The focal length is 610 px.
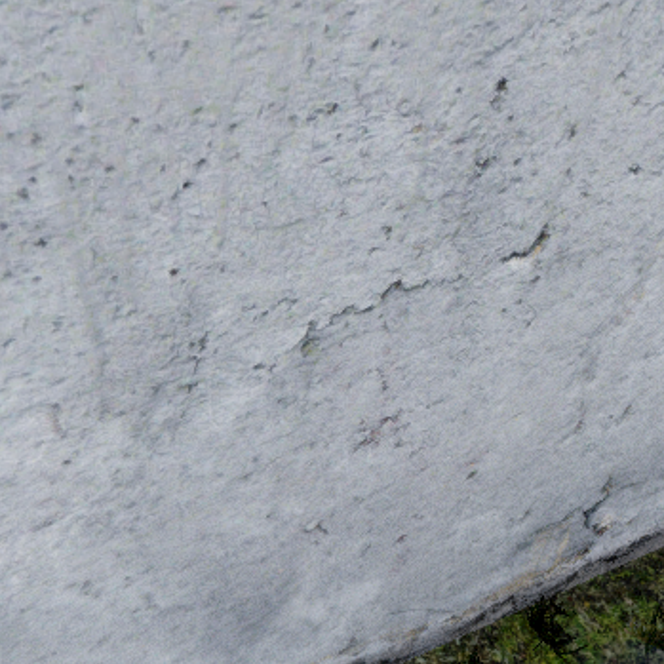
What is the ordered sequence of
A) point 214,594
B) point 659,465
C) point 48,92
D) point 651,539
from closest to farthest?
point 48,92 < point 214,594 < point 659,465 < point 651,539

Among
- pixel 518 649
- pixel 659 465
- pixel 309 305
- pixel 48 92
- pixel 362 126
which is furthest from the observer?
pixel 518 649

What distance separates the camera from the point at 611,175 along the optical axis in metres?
2.28

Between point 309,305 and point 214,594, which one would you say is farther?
point 214,594

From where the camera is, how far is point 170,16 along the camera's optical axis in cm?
124

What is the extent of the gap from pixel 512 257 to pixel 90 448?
5.33ft

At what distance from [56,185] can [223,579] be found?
207 cm

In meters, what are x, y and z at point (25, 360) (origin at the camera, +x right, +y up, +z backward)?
(-0.85, -0.08, -1.60)

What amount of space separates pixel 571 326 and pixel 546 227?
0.67 metres

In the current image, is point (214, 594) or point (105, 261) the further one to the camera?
point (214, 594)

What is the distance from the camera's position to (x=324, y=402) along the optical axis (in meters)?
2.33

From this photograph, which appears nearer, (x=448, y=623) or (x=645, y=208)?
(x=645, y=208)

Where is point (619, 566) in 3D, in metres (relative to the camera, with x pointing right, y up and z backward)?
(2.33, -1.92, -5.52)

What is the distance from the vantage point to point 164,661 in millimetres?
3041

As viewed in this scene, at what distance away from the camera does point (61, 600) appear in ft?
7.72

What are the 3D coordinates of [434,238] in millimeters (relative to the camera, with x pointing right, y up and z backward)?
(327, 316, -2057)

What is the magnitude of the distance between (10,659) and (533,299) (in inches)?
102

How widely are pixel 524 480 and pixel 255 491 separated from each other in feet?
5.76

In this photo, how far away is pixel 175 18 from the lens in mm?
1251

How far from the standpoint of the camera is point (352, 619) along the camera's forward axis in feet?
12.3

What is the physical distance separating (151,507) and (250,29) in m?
1.69

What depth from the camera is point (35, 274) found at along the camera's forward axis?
1.46 meters

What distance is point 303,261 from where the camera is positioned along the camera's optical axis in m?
1.85
